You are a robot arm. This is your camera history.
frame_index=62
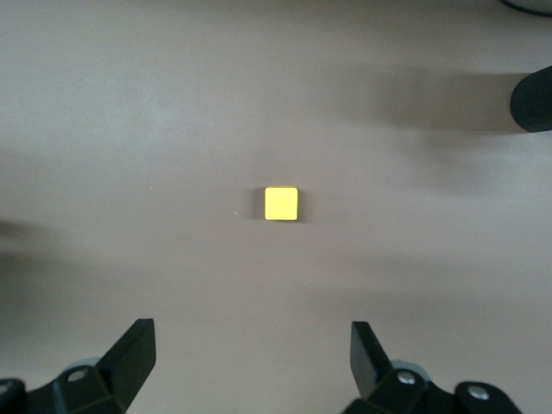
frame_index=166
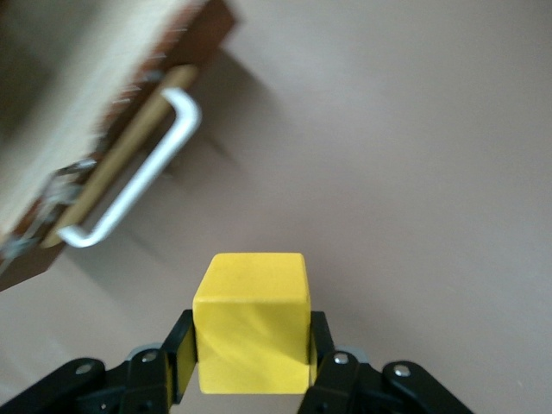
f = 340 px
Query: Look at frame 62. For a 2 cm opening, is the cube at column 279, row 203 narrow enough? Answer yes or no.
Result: no
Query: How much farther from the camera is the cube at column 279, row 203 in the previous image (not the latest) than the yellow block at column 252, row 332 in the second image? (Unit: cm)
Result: 37.8 cm
